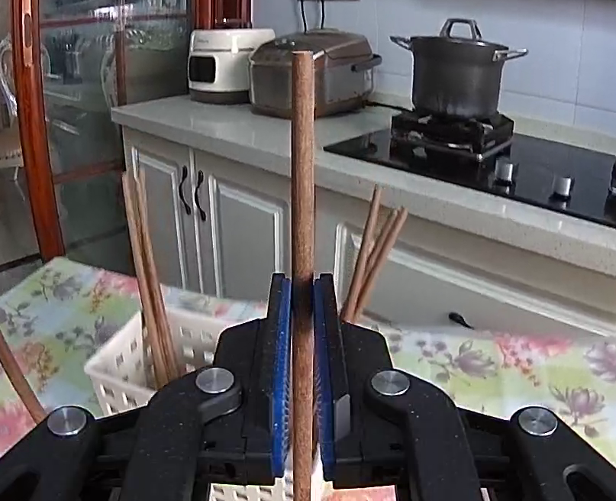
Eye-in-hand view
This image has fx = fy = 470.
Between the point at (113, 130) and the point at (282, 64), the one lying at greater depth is the point at (113, 130).
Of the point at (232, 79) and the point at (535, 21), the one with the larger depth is the point at (232, 79).
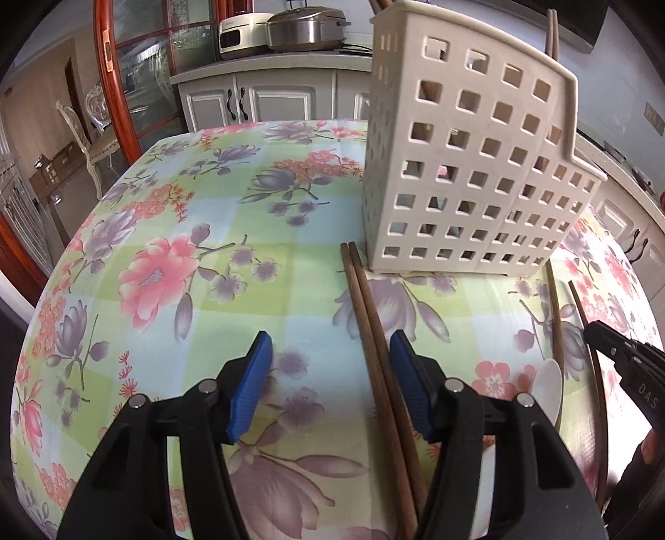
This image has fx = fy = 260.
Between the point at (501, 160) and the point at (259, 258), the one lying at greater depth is the point at (259, 258).
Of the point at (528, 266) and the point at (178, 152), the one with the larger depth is the point at (178, 152).
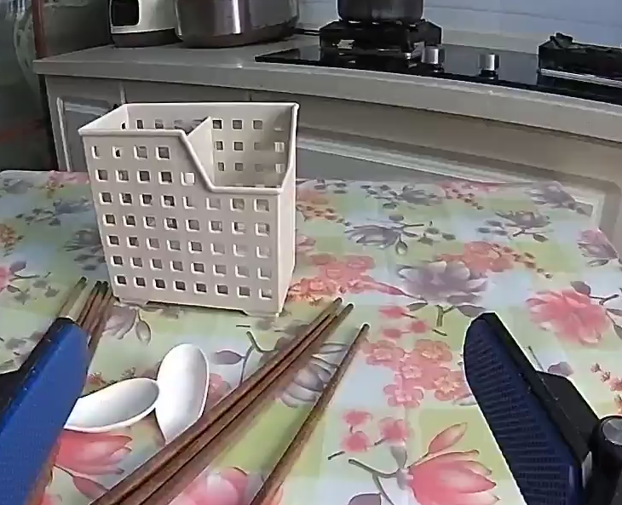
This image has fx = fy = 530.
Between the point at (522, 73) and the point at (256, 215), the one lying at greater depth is the point at (522, 73).
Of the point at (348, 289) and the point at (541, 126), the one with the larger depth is the point at (541, 126).
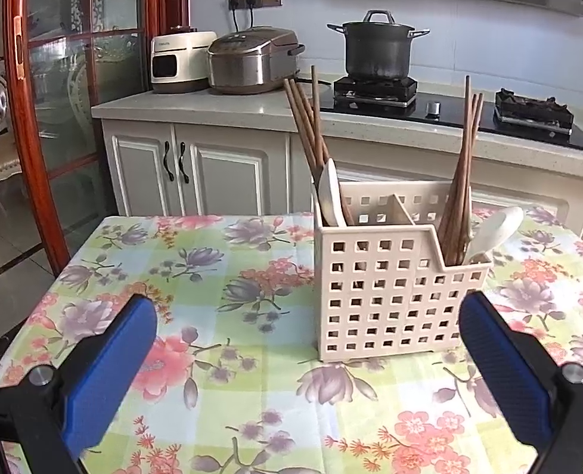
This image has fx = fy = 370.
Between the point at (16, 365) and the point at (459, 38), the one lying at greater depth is the point at (459, 38).
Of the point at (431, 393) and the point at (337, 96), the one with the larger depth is the point at (337, 96).
